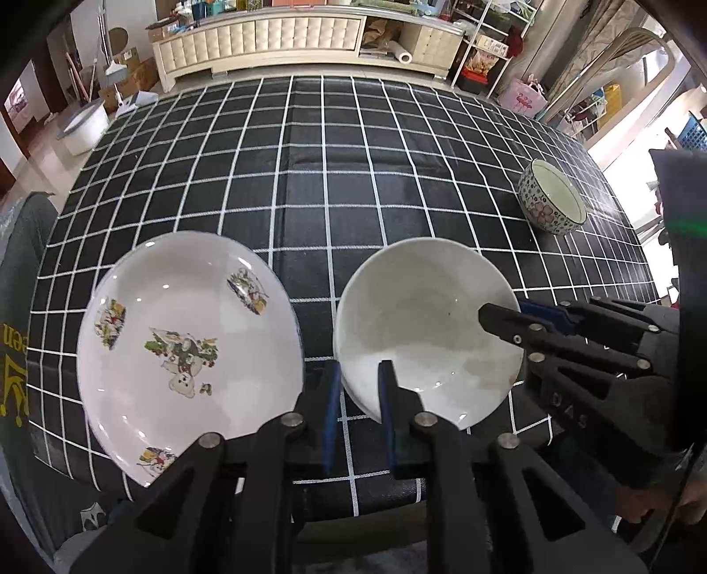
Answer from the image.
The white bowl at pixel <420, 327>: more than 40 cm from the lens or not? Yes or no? No
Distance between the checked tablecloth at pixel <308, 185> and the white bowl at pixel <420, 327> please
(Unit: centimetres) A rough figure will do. Approximately 18 cm
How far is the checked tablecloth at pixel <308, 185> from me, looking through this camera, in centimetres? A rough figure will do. Approximately 25 cm
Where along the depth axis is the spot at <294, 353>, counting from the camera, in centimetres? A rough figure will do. Approximately 16 cm
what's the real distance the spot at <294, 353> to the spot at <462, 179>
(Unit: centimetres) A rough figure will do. Approximately 28 cm
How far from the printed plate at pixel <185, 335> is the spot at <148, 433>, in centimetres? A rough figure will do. Approximately 8 cm
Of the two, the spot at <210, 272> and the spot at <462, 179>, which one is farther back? The spot at <462, 179>
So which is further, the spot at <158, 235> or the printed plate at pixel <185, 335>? The spot at <158, 235>
